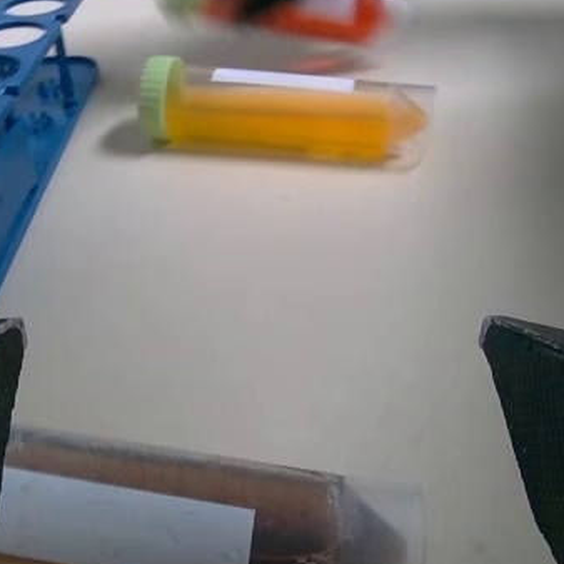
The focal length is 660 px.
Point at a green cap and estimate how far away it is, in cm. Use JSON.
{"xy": [166, 72], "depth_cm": 26.8}
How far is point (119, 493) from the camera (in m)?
0.14
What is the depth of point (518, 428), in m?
0.09
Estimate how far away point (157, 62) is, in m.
0.27
